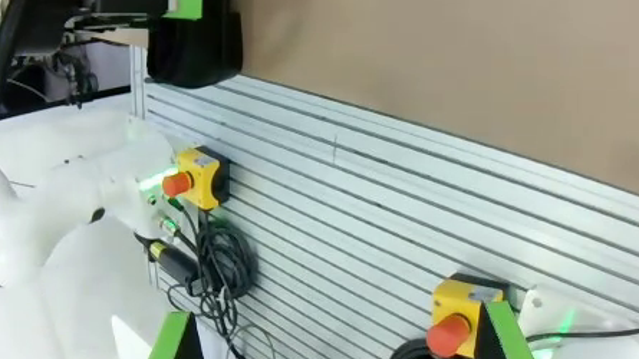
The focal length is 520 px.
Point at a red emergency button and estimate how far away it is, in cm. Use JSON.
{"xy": [447, 335], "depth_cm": 52.4}
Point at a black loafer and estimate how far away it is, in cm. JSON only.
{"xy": [191, 52], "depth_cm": 48.5}
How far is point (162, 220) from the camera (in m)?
0.915
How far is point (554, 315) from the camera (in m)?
0.531
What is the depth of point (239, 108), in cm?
78.9
